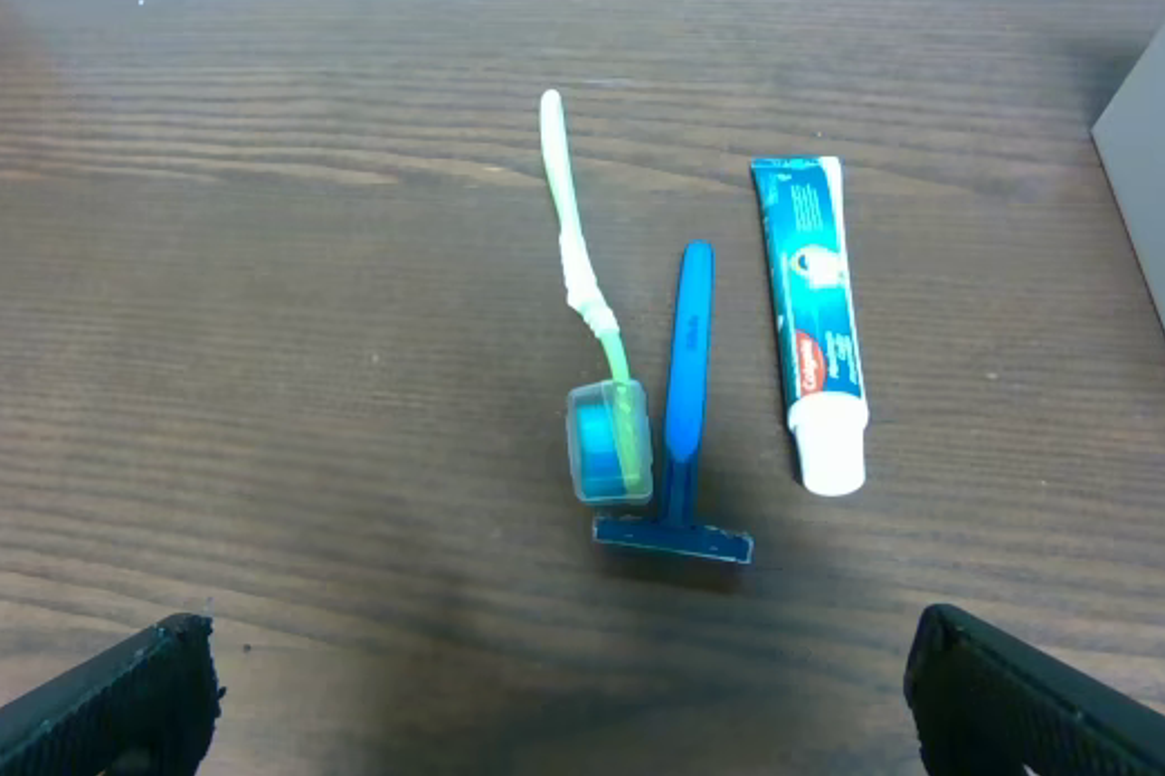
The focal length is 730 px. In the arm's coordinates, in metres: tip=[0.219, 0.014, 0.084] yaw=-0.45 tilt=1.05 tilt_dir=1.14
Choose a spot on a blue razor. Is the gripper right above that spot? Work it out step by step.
Blue razor: pixel (671, 535)
Going straight down, the gripper lands at: (555, 756)
Gap right in the picture ≈ 0.032 m
Gap up in the picture ≈ 0.052 m
Picture right, in the arm's axes = (cos(yaw), sin(yaw)) = (cos(-0.45), sin(-0.45)) = (0.900, -0.435)
Picture up, in the arm's axes = (-sin(yaw), cos(yaw)) = (0.435, 0.900)
Move = gap right × picture right + gap up × picture up = 0.032 × (0.900, -0.435) + 0.052 × (0.435, 0.900) = (0.051, 0.033) m
Goal = tip + move = (0.219, 0.014) + (0.051, 0.033) = (0.270, 0.047) m
Distance to move = √(0.051² + 0.033²) = 0.061 m
Lined up (within 0.02 m)? 0.061 ≥ 0.02, so no
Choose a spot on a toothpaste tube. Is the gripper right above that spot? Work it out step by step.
Toothpaste tube: pixel (797, 180)
Going straight down, the gripper lands at: (555, 756)
Gap right in the picture ≈ 0.086 m
Gap up in the picture ≈ 0.181 m
Picture right, in the arm's axes = (cos(yaw), sin(yaw)) = (cos(-0.45), sin(-0.45)) = (0.900, -0.435)
Picture up, in the arm's axes = (-sin(yaw), cos(yaw)) = (0.435, 0.900)
Move = gap right × picture right + gap up × picture up = 0.086 × (0.900, -0.435) + 0.181 × (0.435, 0.900) = (0.156, 0.125) m
Goal = tip + move = (0.219, 0.014) + (0.156, 0.125) = (0.375, 0.139) m
Distance to move = √(0.156² + 0.125²) = 0.200 m
Lined up (within 0.02 m)? 0.200 ≥ 0.02, so no
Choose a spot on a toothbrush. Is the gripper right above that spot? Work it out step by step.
Toothbrush: pixel (582, 291)
Going straight down, the gripper lands at: (555, 756)
Gap right in the picture ≈ 0.009 m
Gap up in the picture ≈ 0.144 m
Picture right, in the arm's axes = (cos(yaw), sin(yaw)) = (cos(-0.45), sin(-0.45)) = (0.900, -0.435)
Picture up, in the arm's axes = (-sin(yaw), cos(yaw)) = (0.435, 0.900)
Move = gap right × picture right + gap up × picture up = 0.009 × (0.900, -0.435) + 0.144 × (0.435, 0.900) = (0.071, 0.126) m
Goal = tip + move = (0.219, 0.014) + (0.071, 0.126) = (0.290, 0.140) m
Distance to move = √(0.071² + 0.126²) = 0.145 m
Lined up (within 0.02 m)? 0.145 ≥ 0.02, so no
